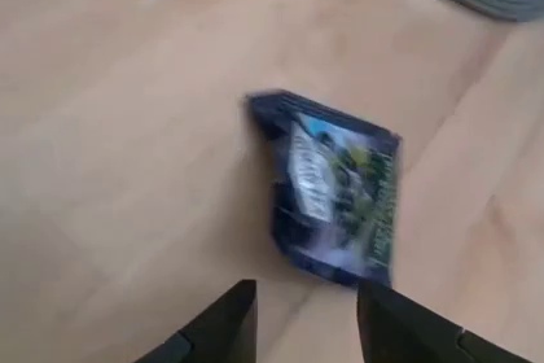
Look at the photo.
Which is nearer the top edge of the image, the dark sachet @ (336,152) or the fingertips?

The dark sachet @ (336,152) is nearer the top of the image than the fingertips.

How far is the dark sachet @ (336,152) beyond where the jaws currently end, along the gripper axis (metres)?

0.038 m ahead.

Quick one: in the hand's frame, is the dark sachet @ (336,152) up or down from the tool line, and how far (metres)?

0.032 m up relative to the gripper axis.

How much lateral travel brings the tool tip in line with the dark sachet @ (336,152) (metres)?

Something like 0.010 m to the right.

